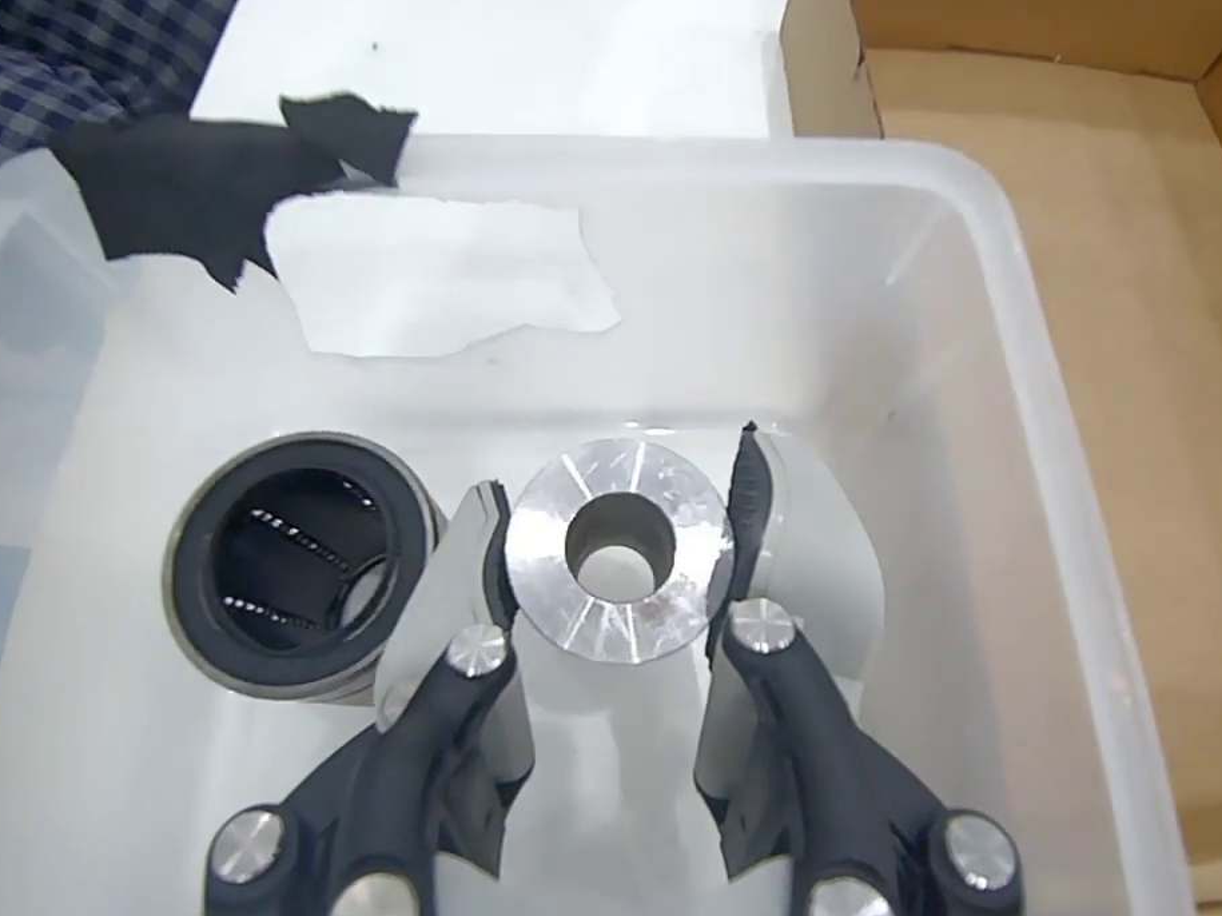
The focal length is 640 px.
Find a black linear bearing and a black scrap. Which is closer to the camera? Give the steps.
Black linear bearing: pixel (294, 570), depth: about 14.7 cm
Black scrap: pixel (199, 190), depth: about 11.7 cm
Depths: 11.7 < 14.7
Closer: black scrap
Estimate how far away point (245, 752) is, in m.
0.17
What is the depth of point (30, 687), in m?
0.12
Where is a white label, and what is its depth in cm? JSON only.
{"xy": [437, 273], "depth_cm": 14.1}
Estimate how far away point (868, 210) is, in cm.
12.6
